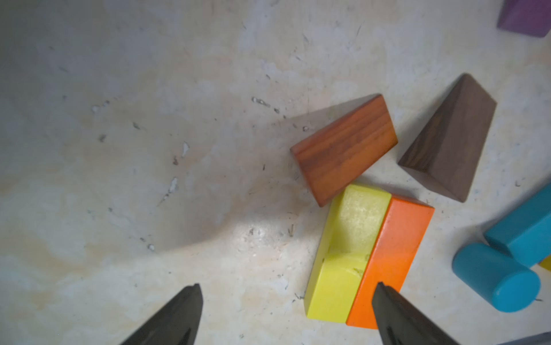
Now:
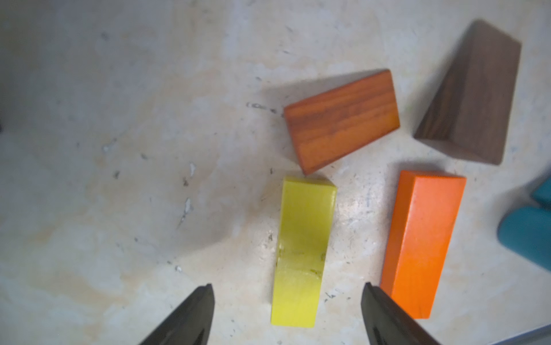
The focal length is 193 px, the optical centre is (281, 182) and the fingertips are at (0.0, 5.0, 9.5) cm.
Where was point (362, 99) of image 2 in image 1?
[362, 127]
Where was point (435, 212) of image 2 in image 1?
[404, 234]
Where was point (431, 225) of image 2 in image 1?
[399, 245]
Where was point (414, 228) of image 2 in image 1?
[384, 245]
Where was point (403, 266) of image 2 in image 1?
[368, 278]
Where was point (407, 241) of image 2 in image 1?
[376, 256]
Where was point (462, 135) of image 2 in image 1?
[438, 171]
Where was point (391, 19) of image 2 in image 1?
[396, 53]
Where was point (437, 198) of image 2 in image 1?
[408, 221]
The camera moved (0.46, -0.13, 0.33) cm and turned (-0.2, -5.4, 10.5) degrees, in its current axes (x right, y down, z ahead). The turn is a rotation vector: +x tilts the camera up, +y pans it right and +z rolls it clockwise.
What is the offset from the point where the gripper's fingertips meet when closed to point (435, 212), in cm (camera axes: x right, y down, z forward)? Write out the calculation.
In image 1: (404, 234)
Lens distortion: small
Corrected for the turn = (404, 234) rotated by (0.2, 5.4, -10.5) degrees = (439, 210)
Shift in x = 439 - 435 = 4 px, too small to triangulate
Depth ≈ 10.3 cm
Right of the camera = (x - centre x) × depth / focal length = (435 - 281) × 10.3 / 193 = 8.2 cm
Down from the camera = (y - centre y) × depth / focal length = (212 - 182) × 10.3 / 193 = 1.6 cm
Offset = (right, down, depth) - fingertips = (8.2, 1.6, 10.3) - (0.0, 5.0, 9.5) = (8.2, -3.4, 0.8) cm
Between the fingers? no
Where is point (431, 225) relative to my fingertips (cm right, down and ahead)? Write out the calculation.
In image 1: (399, 245)
Lens distortion: small
Corrected for the turn = (399, 245) rotated by (0.2, 5.4, -10.5) degrees = (436, 223)
Shift in x = 436 - 431 = 5 px, too small to triangulate
Depth ≈ 10.5 cm
Right of the camera ≈ 8.1 cm
Down from the camera ≈ 2.2 cm
Offset = (right, down, depth) - fingertips = (8.1, 2.2, 10.5) - (0.0, 5.0, 9.5) = (8.1, -2.8, 1.0) cm
Between the fingers? no
